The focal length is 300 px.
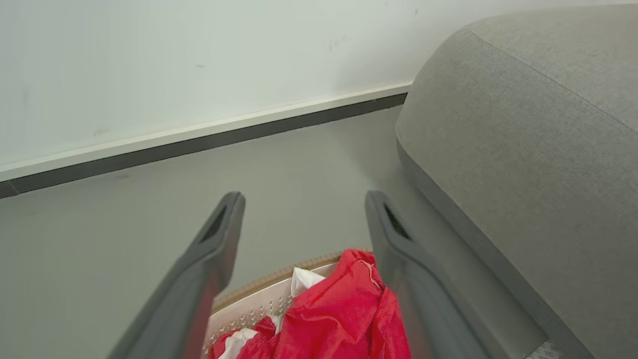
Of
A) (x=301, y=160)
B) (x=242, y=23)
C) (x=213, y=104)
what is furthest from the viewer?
(x=301, y=160)

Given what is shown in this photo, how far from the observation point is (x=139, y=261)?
48.7 cm

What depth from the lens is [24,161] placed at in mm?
498

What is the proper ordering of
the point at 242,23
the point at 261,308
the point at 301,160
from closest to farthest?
the point at 261,308, the point at 242,23, the point at 301,160

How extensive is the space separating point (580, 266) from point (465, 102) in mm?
253

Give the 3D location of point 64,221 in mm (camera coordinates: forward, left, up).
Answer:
(510, 468, -78)

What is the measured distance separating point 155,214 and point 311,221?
0.979 ft

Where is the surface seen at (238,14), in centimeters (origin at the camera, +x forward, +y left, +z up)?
(51.1, 14.1, 28.9)

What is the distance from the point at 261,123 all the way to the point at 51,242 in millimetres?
460

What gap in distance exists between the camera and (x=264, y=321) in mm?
378

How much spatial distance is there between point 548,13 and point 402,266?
581 mm

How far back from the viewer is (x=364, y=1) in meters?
0.61

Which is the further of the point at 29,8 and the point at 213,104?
the point at 213,104

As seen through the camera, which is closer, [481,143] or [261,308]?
[261,308]

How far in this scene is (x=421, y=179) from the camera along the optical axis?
58.8cm

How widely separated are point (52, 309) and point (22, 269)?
10.1 centimetres

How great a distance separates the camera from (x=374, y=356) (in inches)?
13.53

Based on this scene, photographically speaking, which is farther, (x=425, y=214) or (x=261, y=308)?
(x=425, y=214)

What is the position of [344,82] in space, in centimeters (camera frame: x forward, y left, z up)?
(74.0, -6.1, 23.6)

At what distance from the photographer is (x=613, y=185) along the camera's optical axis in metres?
0.33

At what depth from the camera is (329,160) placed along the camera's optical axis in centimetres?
70.8

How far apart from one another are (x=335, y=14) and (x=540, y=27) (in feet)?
1.13

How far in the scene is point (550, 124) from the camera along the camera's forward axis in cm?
37.4
